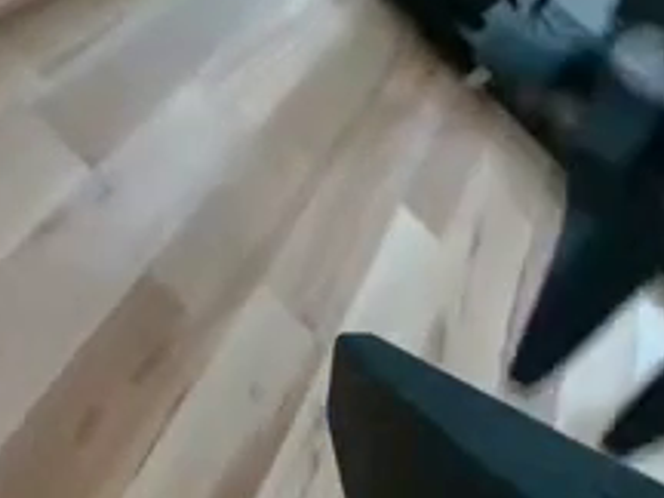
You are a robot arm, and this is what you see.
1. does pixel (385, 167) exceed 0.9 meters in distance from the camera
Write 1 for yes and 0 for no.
0
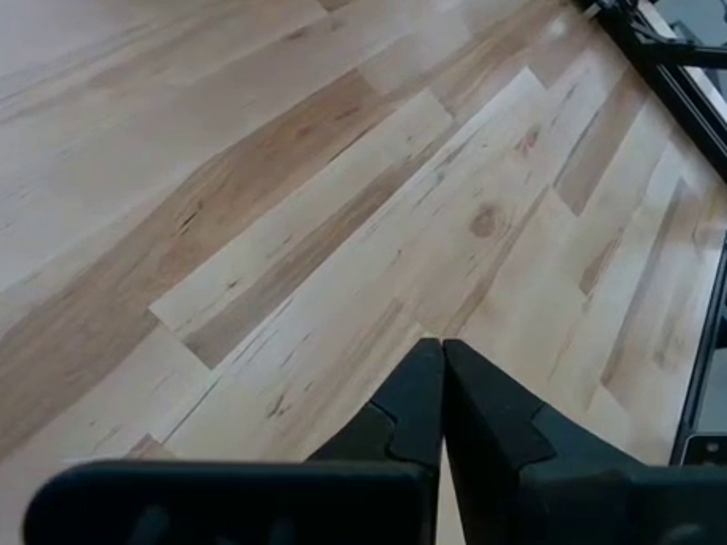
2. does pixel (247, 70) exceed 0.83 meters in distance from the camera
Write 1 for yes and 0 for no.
0
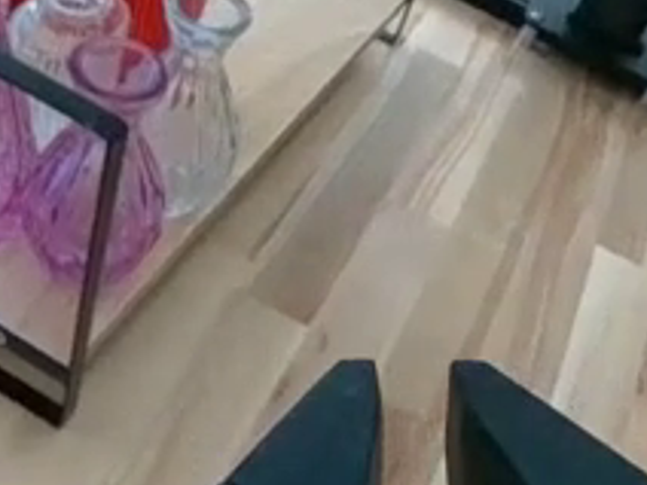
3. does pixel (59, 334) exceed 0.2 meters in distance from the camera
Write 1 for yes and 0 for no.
1
